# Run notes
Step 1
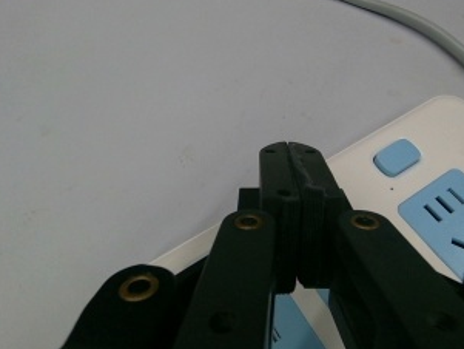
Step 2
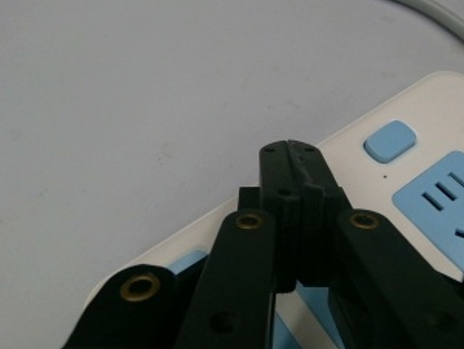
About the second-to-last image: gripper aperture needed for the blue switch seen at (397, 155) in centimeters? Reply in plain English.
Roughly 1.2 centimeters.

